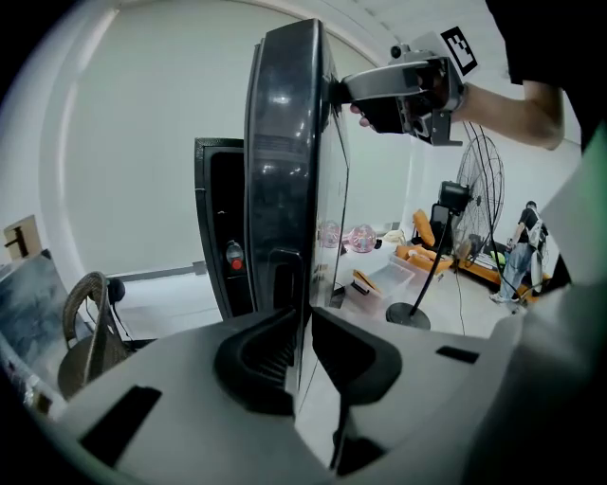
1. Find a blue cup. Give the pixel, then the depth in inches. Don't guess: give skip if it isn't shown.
skip
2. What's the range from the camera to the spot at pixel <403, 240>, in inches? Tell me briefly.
From the viewpoint of this photo, the spot at pixel <403, 240> is 65.5 in away.
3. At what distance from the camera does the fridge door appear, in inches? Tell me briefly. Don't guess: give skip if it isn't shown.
The range from the camera to the fridge door is 3.5 in.
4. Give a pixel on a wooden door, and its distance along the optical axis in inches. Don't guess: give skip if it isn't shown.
skip
